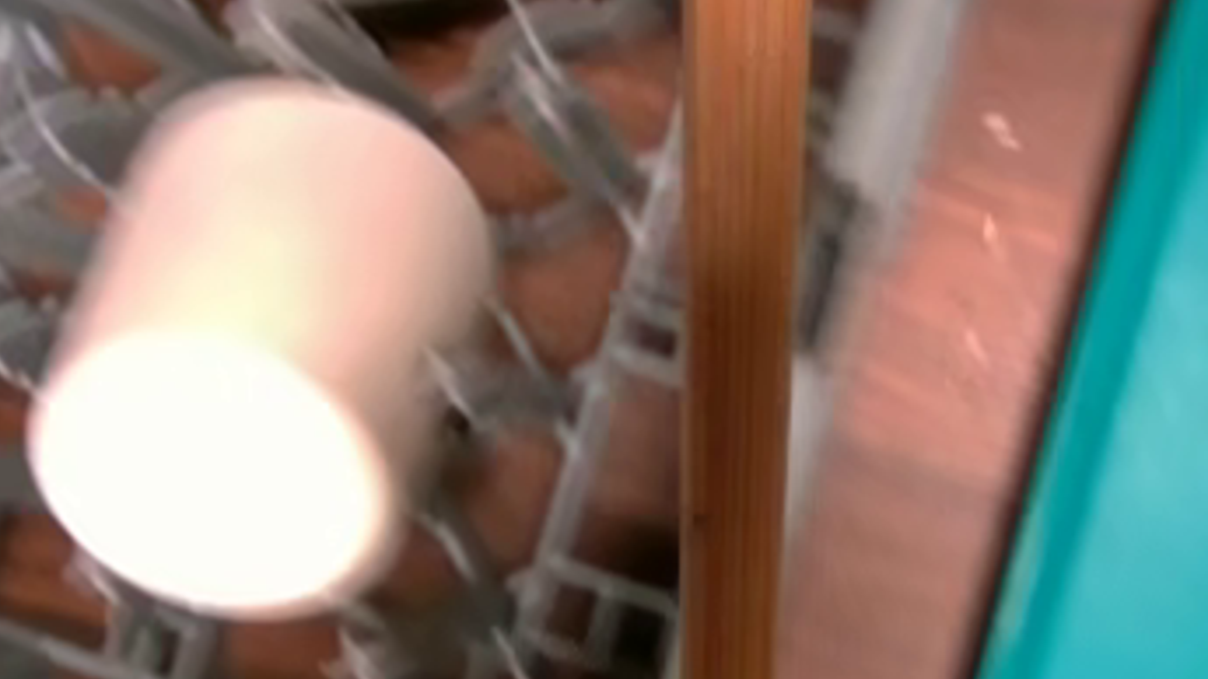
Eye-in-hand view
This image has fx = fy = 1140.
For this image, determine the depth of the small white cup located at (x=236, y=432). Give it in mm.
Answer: 177 mm
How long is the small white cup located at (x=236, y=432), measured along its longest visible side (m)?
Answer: 0.095 m
